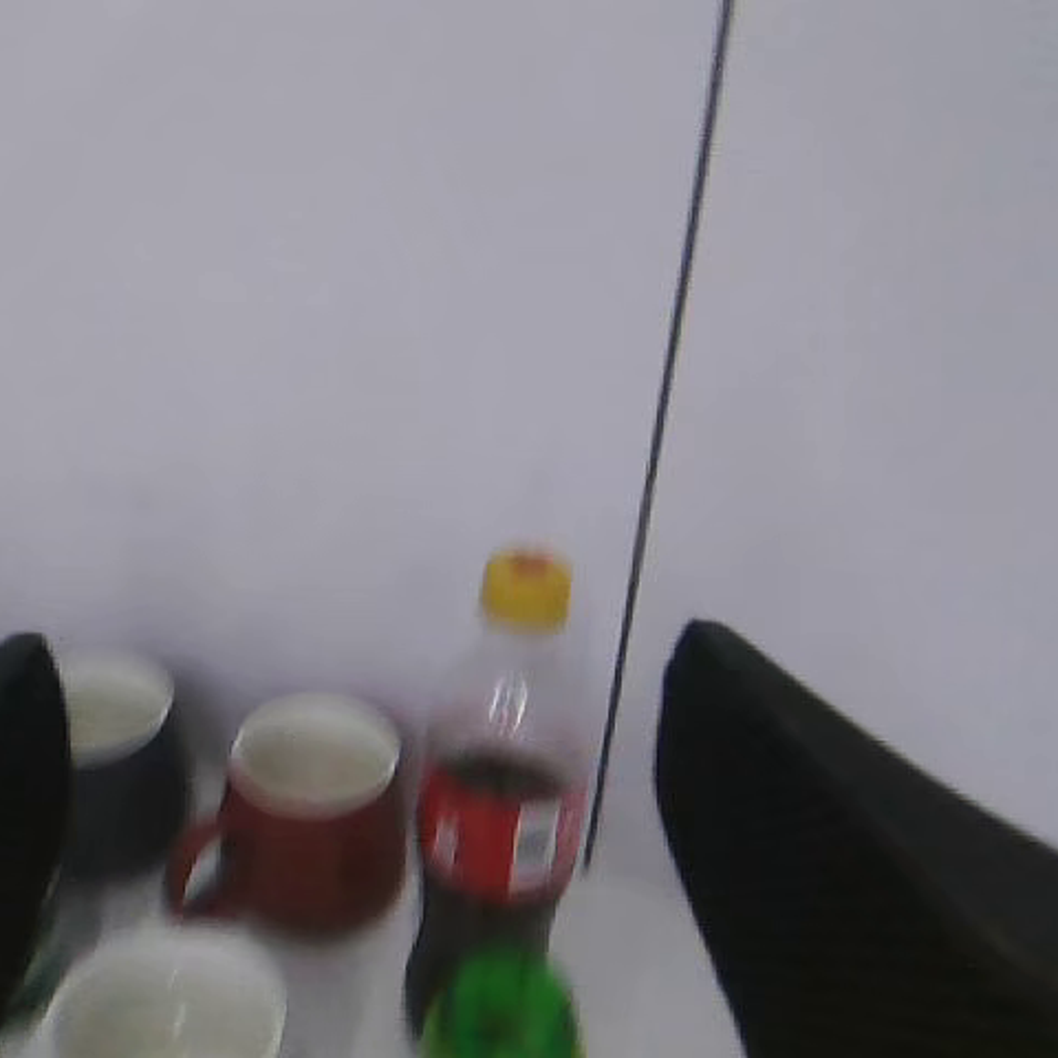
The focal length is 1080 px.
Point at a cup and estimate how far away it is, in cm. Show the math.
Position in the image: (128, 759)
Endpoints: (123, 655), (126, 873)
Span in pixels = √((126 − 123)² + (873 − 655)²) = 218 px
Physical span ≈ 10.9 cm
Distance from the camera = focal length × physical span / span in pixels = 1080 × 10.9 / 218 = 54.0 cm
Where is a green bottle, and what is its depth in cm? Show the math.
Position in the image: (505, 1008)
Endpoints: (437, 1002), (571, 1002)
Span in pixels = 571 − 437 = 134 px
Physical span ≈ 5.0 cm
Distance from the camera = focal length × physical span / span in pixels = 1080 × 5.0 / 134 = 40.3 cm
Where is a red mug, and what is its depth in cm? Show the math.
Position in the image: (305, 827)
Endpoints: (277, 927), (310, 696)
Span in pixels = √((310 − 277)² + (927 − 696)²) = 233 px
Physical span ≈ 10.4 cm
Distance from the camera = focal length × physical span / span in pixels = 1080 × 10.4 / 233 = 48.2 cm
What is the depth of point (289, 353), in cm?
48.8
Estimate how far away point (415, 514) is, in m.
0.50
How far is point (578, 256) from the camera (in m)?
0.43
